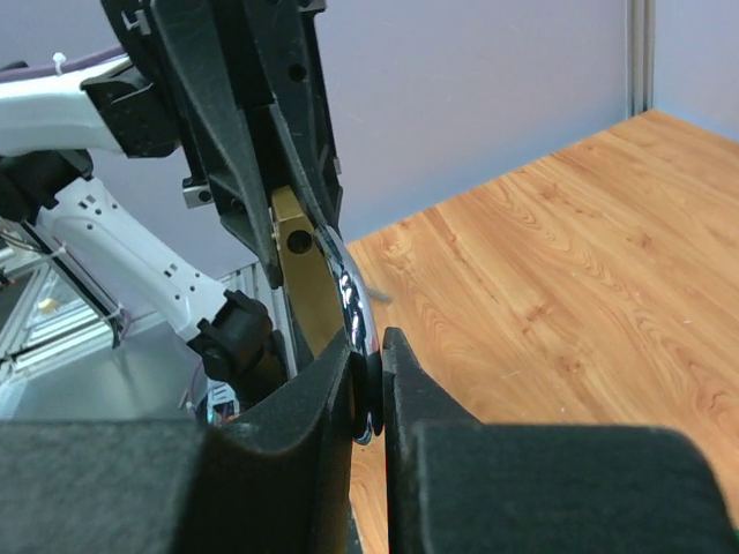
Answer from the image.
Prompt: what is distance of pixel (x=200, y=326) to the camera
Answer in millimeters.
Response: 541

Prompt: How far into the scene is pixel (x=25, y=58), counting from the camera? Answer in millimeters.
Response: 652

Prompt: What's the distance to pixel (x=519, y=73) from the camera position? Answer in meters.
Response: 0.812

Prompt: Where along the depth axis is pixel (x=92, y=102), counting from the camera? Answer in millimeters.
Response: 343

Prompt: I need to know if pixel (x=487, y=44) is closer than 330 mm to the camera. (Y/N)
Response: N

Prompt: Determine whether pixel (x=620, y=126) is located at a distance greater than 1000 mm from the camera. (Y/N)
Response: N

